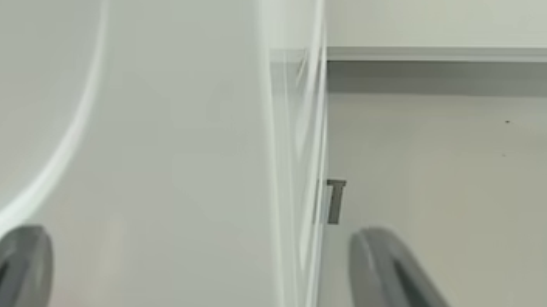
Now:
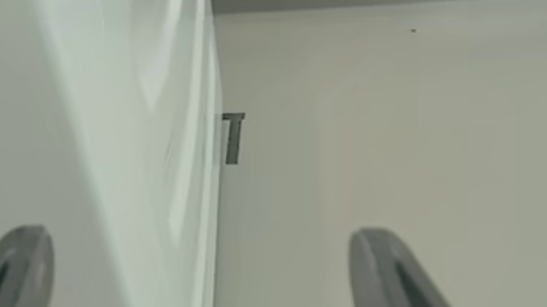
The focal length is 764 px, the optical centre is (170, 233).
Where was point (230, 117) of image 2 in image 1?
[333, 182]
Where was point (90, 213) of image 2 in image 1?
[267, 228]
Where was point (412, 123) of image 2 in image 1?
[503, 202]
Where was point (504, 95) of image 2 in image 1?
out of view
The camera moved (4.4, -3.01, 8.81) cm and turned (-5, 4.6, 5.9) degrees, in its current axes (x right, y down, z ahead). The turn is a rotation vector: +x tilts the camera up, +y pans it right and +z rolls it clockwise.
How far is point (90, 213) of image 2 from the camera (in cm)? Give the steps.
Same point in image 1: (267, 228)
Lens distortion: small
Corrected for the turn = (267, 228) rotated by (5, -4.6, -5.9) degrees = (201, 155)
Parallax in x = 201 - 90 = 111 px
Pixels from centre = 201 - 170 = 31 px
Depth = (focal length * move right - pixels from centre * move ahead) / parallax = (764 * 4.4 - 31 * 8.81) / 111 = (3361.6 - 273.11) / 111 = 3088.49 / 111 = 27.8 cm
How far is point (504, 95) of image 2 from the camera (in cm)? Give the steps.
Same point in image 1: out of view, so can't triangulate
Depth by eye ≈ 73.6 cm
